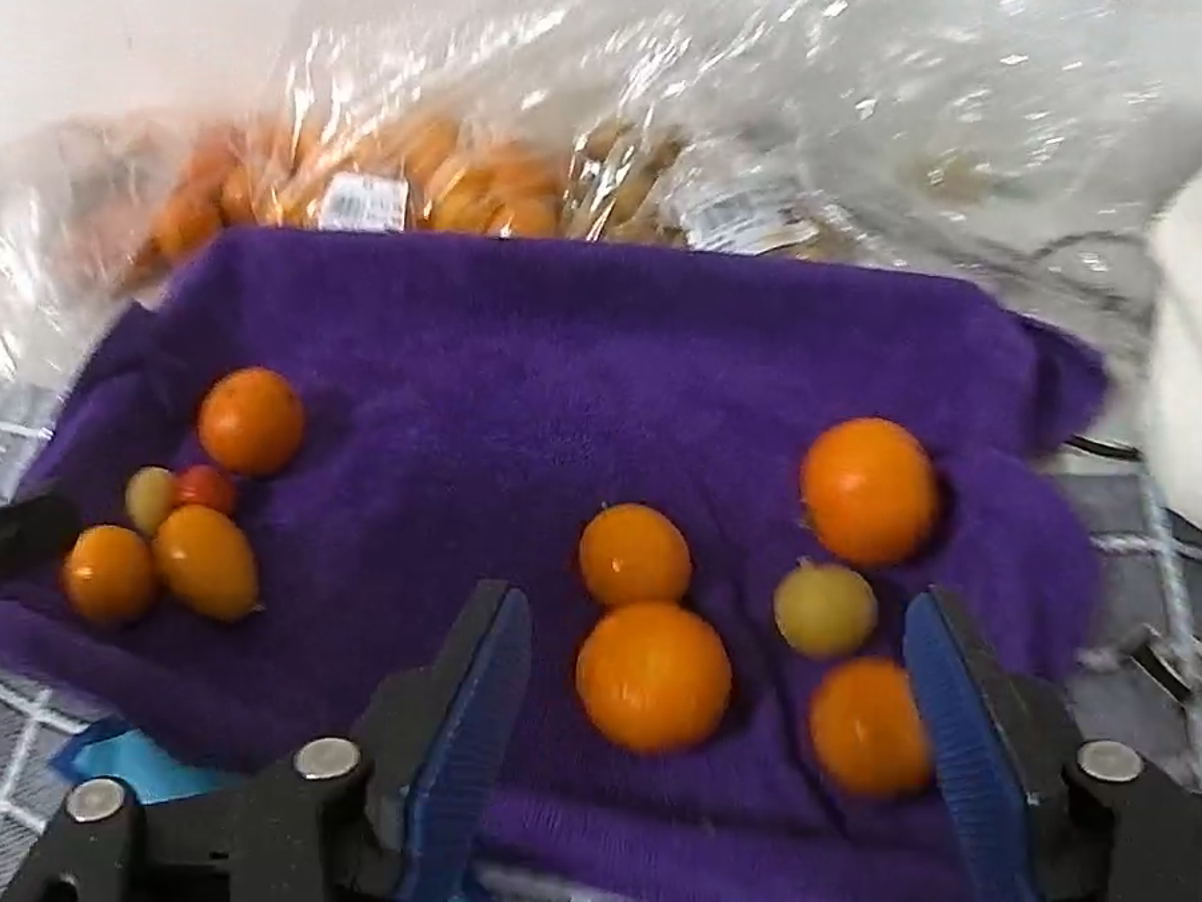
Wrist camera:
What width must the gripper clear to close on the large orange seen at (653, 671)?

40 mm

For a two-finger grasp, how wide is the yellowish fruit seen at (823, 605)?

28 mm

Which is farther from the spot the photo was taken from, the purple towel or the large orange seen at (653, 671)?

the purple towel

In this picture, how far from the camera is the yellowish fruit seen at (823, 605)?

214 mm

